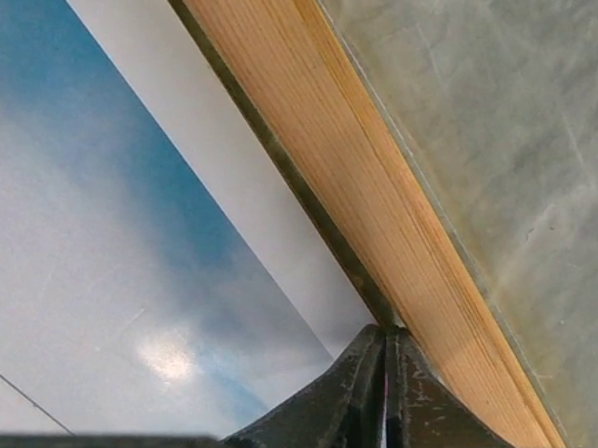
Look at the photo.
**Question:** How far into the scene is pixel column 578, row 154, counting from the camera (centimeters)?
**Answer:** Its depth is about 14.2 cm.

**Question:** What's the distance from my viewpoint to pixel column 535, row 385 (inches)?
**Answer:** Pixel column 535, row 385 sits about 6.7 in away.

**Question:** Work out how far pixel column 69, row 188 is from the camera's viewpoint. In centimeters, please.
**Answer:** About 12.5 cm from the camera.

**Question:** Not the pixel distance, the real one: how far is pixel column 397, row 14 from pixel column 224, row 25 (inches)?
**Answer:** approx 1.4 in

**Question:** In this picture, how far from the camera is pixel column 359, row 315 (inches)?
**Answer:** Its depth is about 5.6 in.

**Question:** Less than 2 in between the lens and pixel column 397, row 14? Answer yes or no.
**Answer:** no

